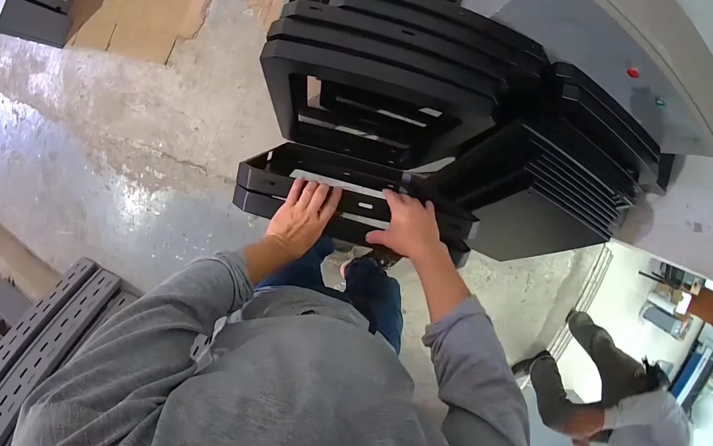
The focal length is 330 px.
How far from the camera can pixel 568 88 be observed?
599 mm

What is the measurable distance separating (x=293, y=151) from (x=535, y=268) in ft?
4.193

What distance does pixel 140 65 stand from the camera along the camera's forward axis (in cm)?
107.6

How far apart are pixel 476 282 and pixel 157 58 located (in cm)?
173.8

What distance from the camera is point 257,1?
107.2 cm

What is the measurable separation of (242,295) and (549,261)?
61.89 inches

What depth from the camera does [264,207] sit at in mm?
583

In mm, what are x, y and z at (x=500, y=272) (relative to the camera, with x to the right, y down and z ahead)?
(695, 249, 1455)

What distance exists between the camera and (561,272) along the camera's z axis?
1.471 m

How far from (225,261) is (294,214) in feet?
0.513

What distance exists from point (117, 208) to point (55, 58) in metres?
0.952

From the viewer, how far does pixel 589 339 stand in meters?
1.451

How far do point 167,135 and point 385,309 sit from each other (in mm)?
1081

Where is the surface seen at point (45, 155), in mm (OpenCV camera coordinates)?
(-1583, -300, 1073)

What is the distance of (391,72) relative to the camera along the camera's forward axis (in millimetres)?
572

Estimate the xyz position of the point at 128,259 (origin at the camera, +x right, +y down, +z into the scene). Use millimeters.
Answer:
(-1035, 197, 1232)

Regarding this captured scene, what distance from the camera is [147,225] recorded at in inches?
48.43

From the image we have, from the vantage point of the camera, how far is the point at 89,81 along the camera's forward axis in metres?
1.040
